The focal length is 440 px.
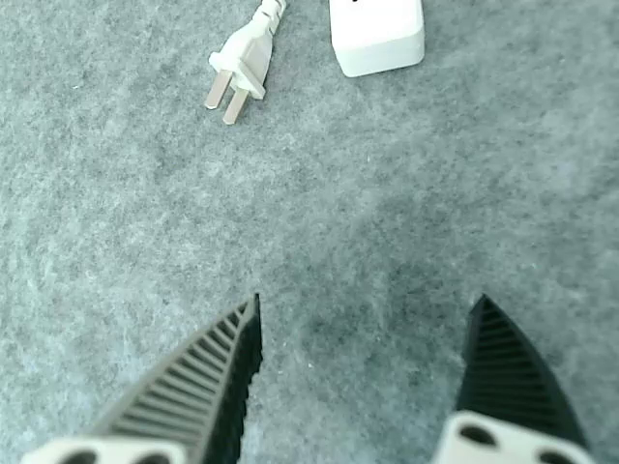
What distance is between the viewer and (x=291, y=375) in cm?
14.9

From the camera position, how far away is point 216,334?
106mm

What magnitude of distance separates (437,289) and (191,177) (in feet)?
0.330

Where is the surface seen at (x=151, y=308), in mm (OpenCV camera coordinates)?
(-58, 31, 171)

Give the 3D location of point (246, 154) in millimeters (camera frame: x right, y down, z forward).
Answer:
(-20, -28, 166)

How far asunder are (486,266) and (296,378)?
71 mm

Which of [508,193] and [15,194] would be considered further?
[15,194]

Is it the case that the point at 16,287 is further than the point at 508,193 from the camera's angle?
Yes

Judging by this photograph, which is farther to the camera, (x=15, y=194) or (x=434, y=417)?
(x=15, y=194)

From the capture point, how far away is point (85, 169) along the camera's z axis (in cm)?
19.1

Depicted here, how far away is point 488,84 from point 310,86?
6.1cm

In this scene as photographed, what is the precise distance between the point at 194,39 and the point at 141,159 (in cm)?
5.4

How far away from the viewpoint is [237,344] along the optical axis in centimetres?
10.2

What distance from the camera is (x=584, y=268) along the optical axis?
130 millimetres

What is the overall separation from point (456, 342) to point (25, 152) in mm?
200

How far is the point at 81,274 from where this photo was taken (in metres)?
0.183

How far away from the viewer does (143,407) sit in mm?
85

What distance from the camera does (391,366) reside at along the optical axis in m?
0.143

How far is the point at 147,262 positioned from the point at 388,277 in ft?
0.308

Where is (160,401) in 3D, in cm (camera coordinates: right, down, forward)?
(-2.7, 3.4, 8.6)

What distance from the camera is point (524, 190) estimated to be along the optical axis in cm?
13.7
